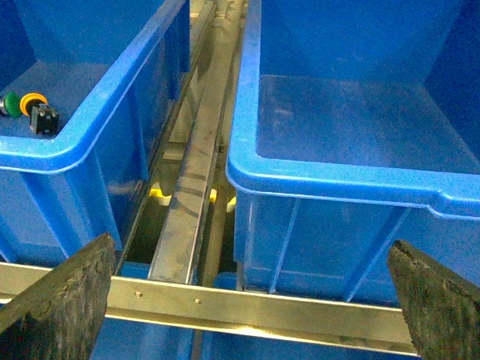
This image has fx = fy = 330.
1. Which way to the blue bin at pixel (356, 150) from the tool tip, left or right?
Right.
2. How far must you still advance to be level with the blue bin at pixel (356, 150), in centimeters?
36.5 cm.
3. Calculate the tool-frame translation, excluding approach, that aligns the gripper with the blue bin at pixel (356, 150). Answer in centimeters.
Right 19.9 cm, down 14.7 cm.
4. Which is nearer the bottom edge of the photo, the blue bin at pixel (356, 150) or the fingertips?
The fingertips.
